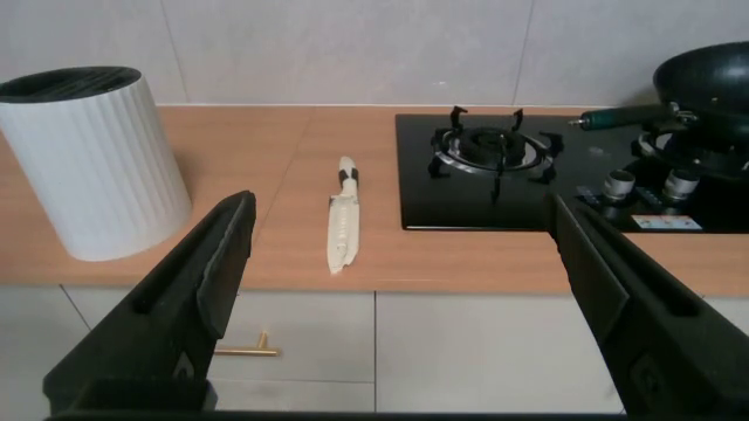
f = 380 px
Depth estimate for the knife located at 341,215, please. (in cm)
52.0 centimetres.
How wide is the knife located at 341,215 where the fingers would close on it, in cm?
4.1 centimetres.
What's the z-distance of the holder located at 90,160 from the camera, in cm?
41.2 centimetres.
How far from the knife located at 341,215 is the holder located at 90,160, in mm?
291 millimetres.
